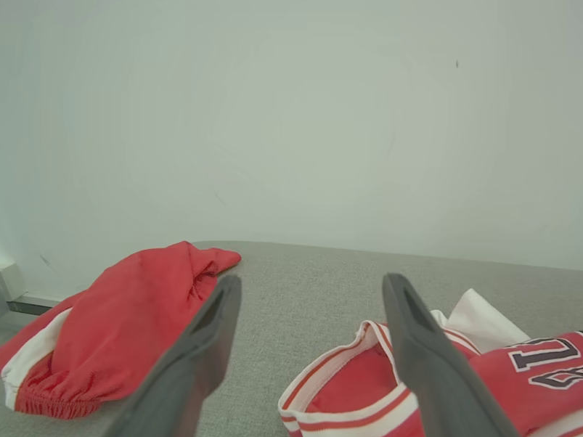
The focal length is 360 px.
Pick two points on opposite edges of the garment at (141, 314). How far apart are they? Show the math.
Physical size ≈ 26.5 cm
Opposite edges: (10, 407), (232, 251)
Size in pixels = sqrt((232 - 10)^2 + (407 - 251)^2) = 271 px
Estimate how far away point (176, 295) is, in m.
0.339
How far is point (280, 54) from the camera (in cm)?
56.4
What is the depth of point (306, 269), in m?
0.430
